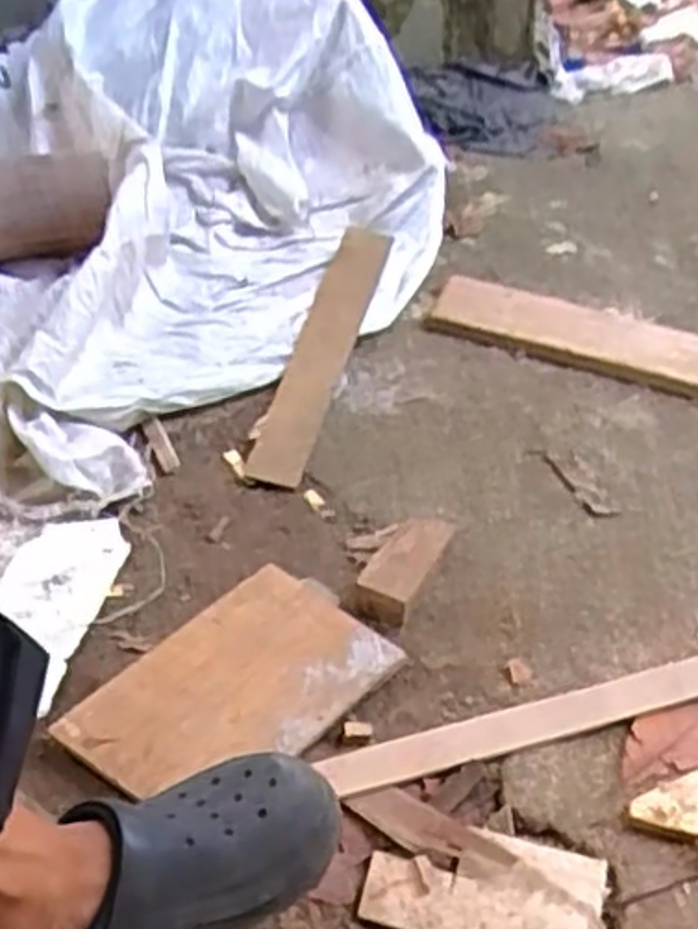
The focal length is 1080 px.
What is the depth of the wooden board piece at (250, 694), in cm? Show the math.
Opposite edges: (113, 789), (348, 612)
Actual size ≈ 25.6 cm
Size in the image = √((348 - 113)² + (789 - 612)²) = 294 px
Depth = focal length · actual size / size in the image = 1080 · 25.6 / 294 = 94.0 cm
